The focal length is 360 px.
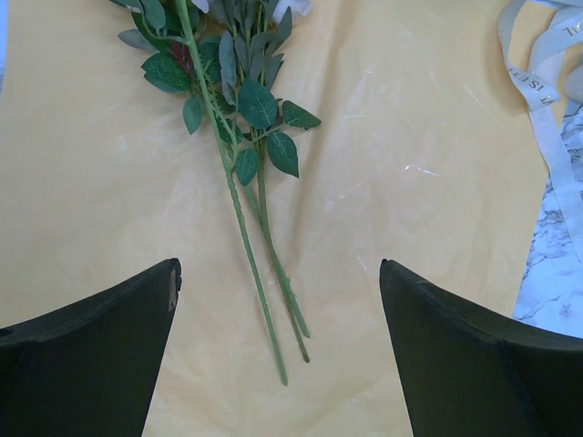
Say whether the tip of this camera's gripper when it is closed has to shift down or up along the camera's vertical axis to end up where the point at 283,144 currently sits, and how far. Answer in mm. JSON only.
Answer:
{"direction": "up", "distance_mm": 87}

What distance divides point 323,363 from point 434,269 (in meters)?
0.150

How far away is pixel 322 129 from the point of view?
339mm

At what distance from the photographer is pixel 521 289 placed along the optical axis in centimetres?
37.9

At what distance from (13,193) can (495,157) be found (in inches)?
18.27

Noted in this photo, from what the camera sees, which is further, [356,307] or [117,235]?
[356,307]

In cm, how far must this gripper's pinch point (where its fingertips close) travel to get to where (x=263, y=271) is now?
20.5

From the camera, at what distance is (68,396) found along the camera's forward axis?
7.7 centimetres

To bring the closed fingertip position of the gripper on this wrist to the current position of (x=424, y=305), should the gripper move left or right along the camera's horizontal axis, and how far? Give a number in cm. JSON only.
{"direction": "right", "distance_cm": 4.3}

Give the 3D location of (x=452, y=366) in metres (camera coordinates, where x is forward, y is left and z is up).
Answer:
(0.084, -0.038, -0.034)

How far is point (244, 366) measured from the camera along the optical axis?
1.182ft

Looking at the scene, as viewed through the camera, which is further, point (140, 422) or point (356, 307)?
point (356, 307)

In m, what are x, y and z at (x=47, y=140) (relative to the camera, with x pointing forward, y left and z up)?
(0.320, 0.224, 0.075)

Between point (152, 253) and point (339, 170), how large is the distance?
0.196 m

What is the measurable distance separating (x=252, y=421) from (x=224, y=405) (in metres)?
0.034

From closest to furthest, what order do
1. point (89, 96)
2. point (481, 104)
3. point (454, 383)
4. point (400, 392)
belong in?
1. point (454, 383)
2. point (89, 96)
3. point (481, 104)
4. point (400, 392)

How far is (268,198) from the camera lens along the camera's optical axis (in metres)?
0.344

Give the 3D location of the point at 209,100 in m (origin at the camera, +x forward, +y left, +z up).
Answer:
(0.290, 0.068, 0.100)

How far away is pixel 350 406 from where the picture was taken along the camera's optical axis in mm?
376

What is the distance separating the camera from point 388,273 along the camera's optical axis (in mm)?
139

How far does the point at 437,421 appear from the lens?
9.2 cm

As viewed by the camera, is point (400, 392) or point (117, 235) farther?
point (400, 392)

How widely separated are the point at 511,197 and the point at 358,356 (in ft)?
0.751

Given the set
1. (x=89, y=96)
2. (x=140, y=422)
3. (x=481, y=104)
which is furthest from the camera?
(x=481, y=104)

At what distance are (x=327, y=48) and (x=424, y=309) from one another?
0.977 ft

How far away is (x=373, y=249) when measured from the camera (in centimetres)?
35.8

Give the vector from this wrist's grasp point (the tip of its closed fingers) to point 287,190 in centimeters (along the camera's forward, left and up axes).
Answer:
(19.5, 0.0, 5.0)
